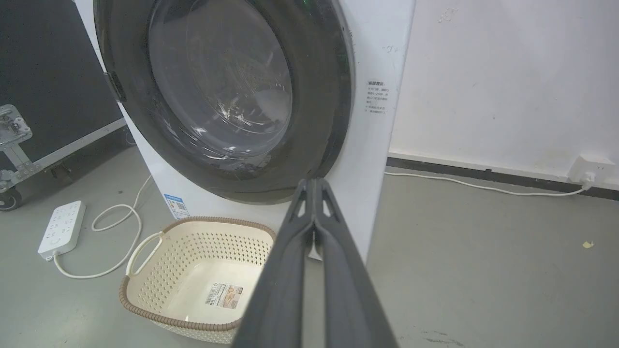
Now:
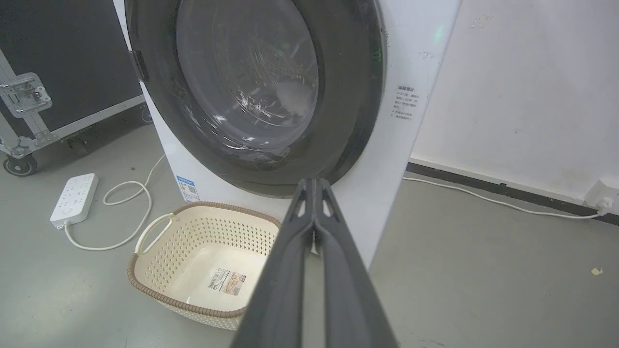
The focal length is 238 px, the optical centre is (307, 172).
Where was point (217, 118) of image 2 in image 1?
[197, 130]
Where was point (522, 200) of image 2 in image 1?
[509, 184]
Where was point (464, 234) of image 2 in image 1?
[455, 223]
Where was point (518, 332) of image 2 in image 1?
[518, 313]
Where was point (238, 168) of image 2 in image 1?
[223, 179]
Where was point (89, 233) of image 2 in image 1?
[79, 262]
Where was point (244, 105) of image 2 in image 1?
[226, 117]
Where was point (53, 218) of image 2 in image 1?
[41, 250]
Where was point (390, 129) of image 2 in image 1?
[366, 125]
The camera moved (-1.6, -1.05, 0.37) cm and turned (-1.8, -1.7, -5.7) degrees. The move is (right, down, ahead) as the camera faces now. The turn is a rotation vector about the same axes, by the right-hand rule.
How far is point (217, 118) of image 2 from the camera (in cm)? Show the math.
In image 1: (197, 130)
Lens distortion: small
Corrected for the turn = (197, 130) rotated by (1.8, 1.7, 5.7) degrees = (210, 113)
Shift in x = 210 - 217 = -7 px, too small to triangulate
Estimated depth ≈ 52.2 cm
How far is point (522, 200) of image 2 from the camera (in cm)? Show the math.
In image 1: (509, 184)
Lens distortion: too large to triangulate
Estimated depth ≈ 84.5 cm
